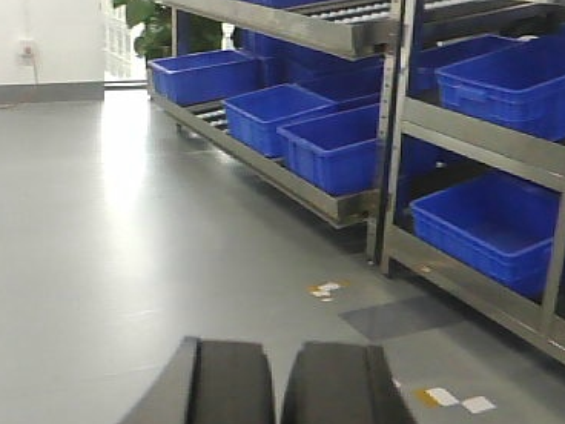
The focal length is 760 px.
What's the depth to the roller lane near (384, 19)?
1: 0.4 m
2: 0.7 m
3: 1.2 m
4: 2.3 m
4
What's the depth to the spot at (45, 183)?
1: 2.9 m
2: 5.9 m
1
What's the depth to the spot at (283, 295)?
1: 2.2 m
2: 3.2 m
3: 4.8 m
1
